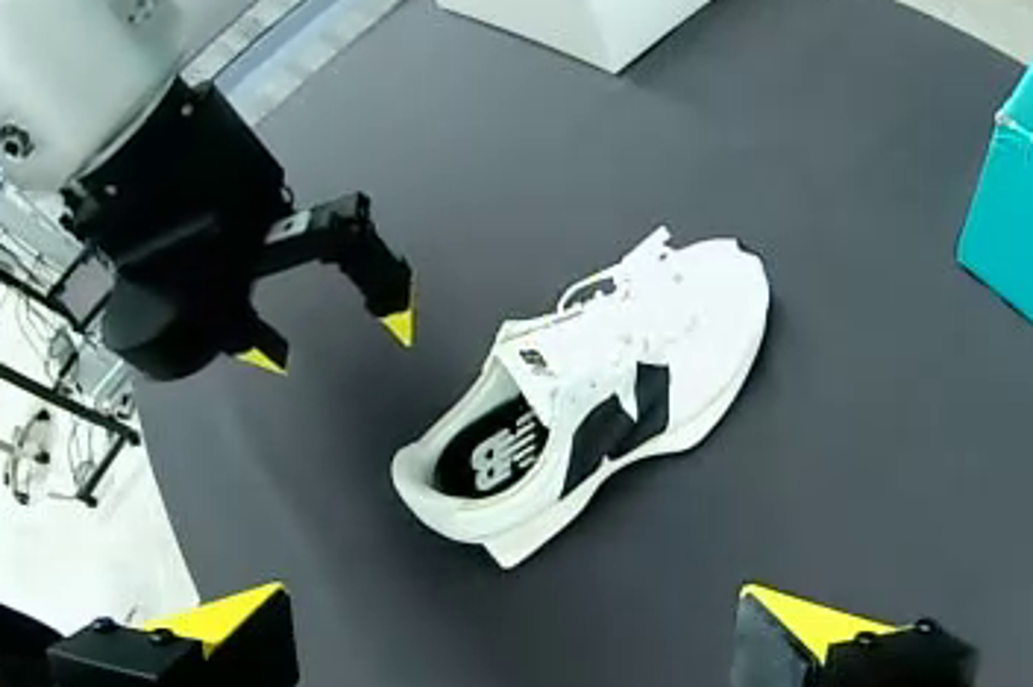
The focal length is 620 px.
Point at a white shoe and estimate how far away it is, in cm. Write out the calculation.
Pixel: (626, 377)
Edge pixels: (539, 317), (633, 459)
Size in pixels = √((633 − 539)² + (459 − 317)²) = 170 px
True size ≈ 11.0 cm
Depth = focal length × true size ÷ size in pixels = 620 × 11.0 ÷ 170 = 40.1 cm
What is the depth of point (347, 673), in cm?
43.8
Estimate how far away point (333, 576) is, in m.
0.48
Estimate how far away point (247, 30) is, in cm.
111.1
